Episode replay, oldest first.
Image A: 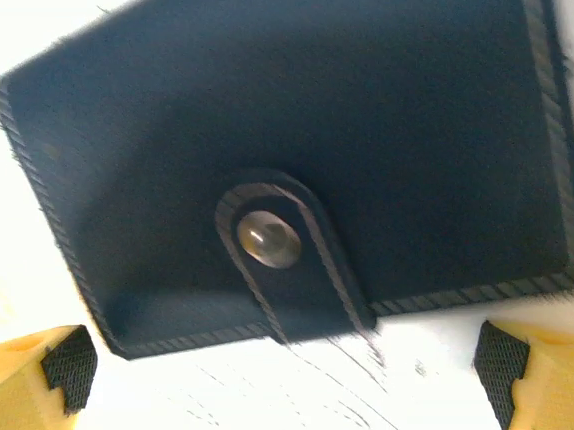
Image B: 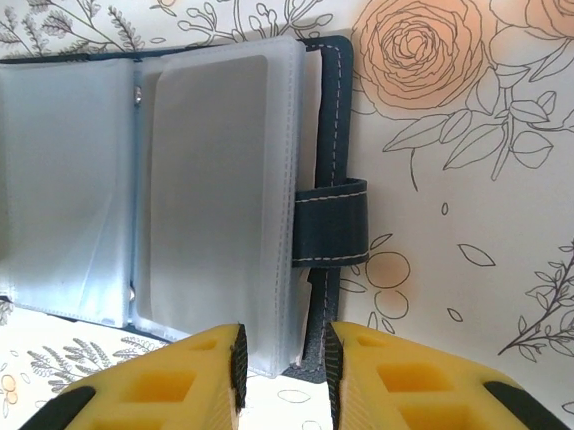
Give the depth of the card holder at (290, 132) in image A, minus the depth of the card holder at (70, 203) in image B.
-67 millimetres.
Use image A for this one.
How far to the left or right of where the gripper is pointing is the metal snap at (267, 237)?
Left by 4 millimetres.
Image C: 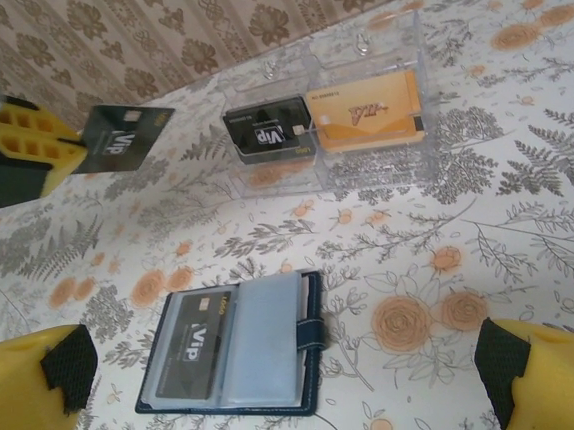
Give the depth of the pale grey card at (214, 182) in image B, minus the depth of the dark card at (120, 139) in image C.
-160 millimetres.
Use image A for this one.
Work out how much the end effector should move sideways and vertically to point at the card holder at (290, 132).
Right by 0 millimetres and up by 50 millimetres.
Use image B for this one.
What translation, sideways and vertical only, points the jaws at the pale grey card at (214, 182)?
Left by 21 millimetres and up by 24 millimetres.
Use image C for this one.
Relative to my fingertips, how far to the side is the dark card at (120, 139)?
Left by 115 millimetres.
